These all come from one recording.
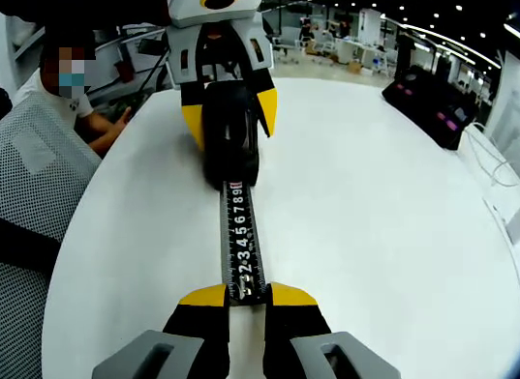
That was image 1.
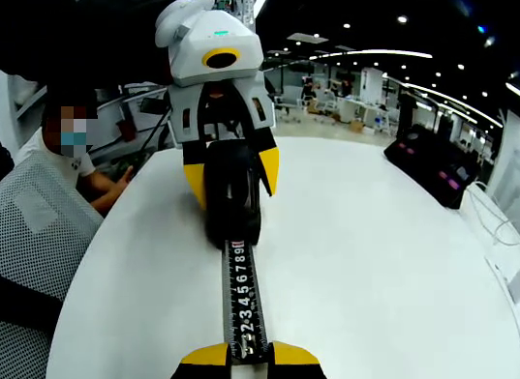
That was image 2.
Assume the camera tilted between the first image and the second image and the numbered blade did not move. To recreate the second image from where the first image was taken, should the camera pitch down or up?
up
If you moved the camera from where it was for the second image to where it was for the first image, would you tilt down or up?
down
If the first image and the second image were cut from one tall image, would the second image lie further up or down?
up
